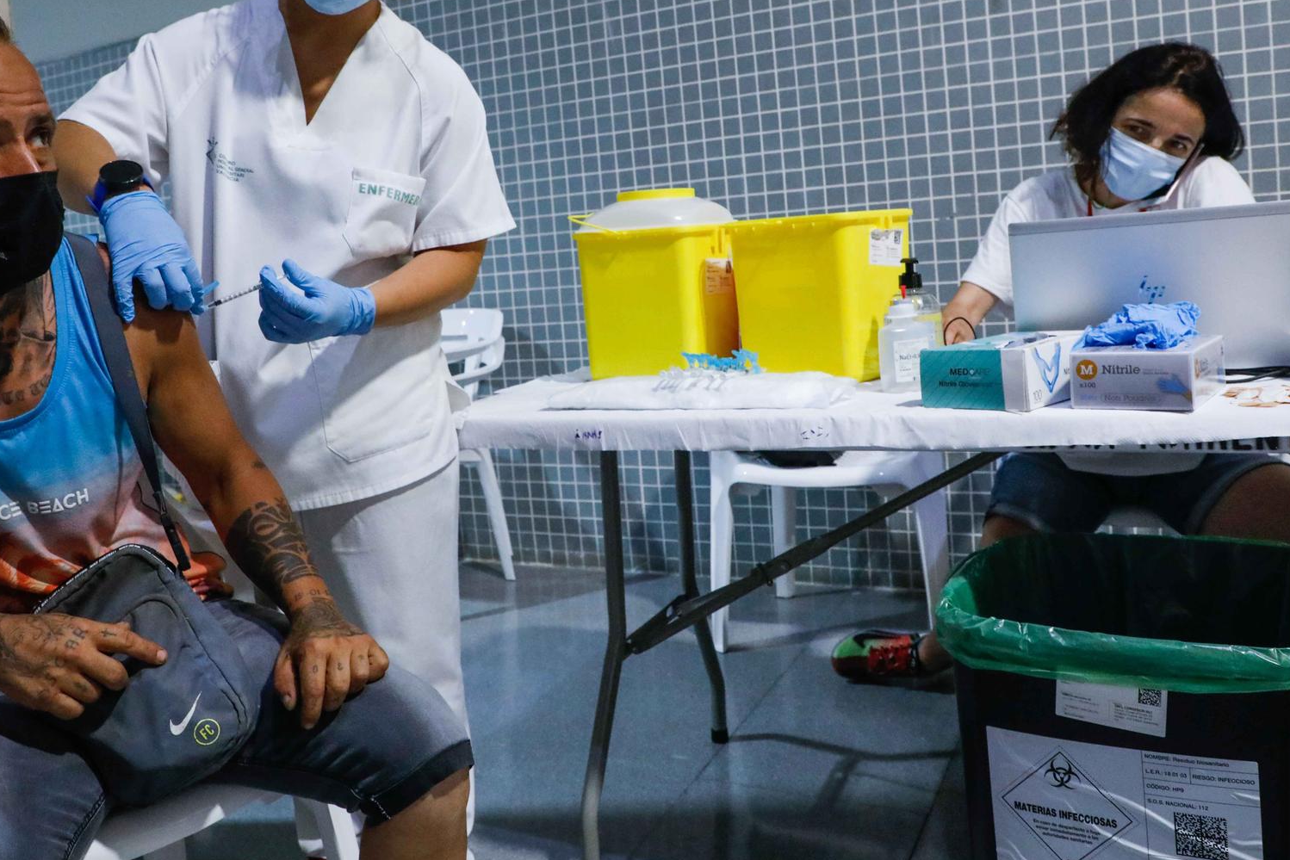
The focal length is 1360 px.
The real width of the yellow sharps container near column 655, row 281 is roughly 0.2 m.
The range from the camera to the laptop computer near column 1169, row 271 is 1.5 m.
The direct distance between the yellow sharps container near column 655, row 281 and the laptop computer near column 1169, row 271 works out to 0.6 m.
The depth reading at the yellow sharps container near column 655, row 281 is 1.8 m.
